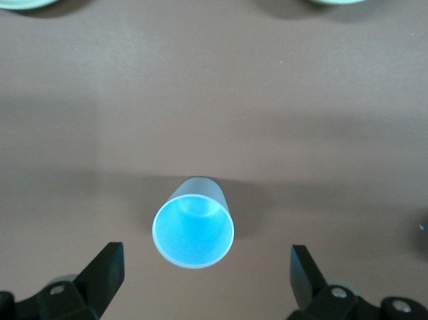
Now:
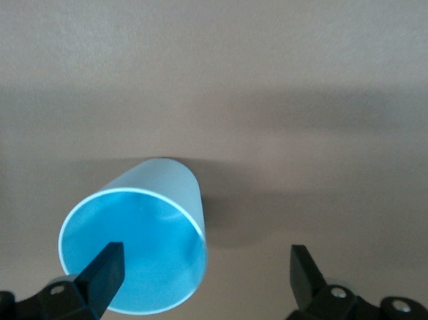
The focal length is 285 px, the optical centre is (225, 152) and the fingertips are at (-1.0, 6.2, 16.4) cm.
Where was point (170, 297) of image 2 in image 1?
[204, 260]
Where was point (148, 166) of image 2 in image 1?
[195, 182]
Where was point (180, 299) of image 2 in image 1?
[211, 260]
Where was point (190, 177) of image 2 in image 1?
[221, 191]
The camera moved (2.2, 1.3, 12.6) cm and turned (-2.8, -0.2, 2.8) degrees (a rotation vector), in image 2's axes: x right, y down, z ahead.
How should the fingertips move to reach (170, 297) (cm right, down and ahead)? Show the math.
Same point in image 1: (204, 260)
Lens distortion: small
Without the rotation = (204, 260) rotated by (2.8, 0.2, -2.8) degrees = (210, 245)
Parallax in y = 245 − 297 = -52 px
Pixels from centre = 245 − 152 = 93 px
Depth = (focal length × move down − pixels from centre × move ahead) / parallax = (285 × 1.3 − 93 × 12.6) / (-52) = (370.5 − 1171.8) / (-52) = -801.3 / (-52) = 15.4 cm
Right of the camera = (x − centre x) × depth / focal length = (170 − 225) × 15.4 / 285 = -3.0 cm
Down from the camera = (y − centre y) × depth / focal length = (297 − 152) × 15.4 / 285 = 7.8 cm
Offset = (right, down, depth) − fingertips = (-3.0, 7.8, 15.4) − (-1.0, 6.2, 16.4) = (-2.0, 1.6, -1.0) cm
Between the fingers? maybe
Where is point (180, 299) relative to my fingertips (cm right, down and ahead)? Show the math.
Same point in image 1: (211, 260)
Lens distortion: small
Without the rotation = (211, 260) rotated by (2.8, 0.2, -2.8) degrees = (217, 245)
Parallax in y = 245 − 299 = -54 px
Pixels from centre = 245 − 152 = 93 px
Depth = (focal length × move down − pixels from centre × move ahead) / parallax = (285 × 1.3 − 93 × 12.6) / (-54) = (370.5 − 1171.8) / (-54) = -801.3 / (-54) = 14.8 cm
Right of the camera = (x − centre x) × depth / focal length = (180 − 225) × 14.8 / 285 = -2.3 cm
Down from the camera = (y − centre y) × depth / focal length = (299 − 152) × 14.8 / 285 = 7.6 cm
Offset = (right, down, depth) − fingertips = (-2.3, 7.6, 14.8) − (-1.0, 6.2, 16.4) = (-1.3, 1.4, -1.6) cm
Between the fingers? maybe
